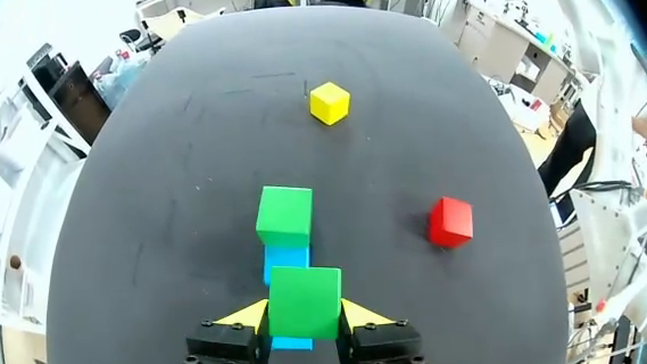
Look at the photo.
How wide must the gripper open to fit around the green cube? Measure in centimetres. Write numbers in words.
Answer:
three centimetres
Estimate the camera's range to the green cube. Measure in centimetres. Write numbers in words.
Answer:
nine centimetres
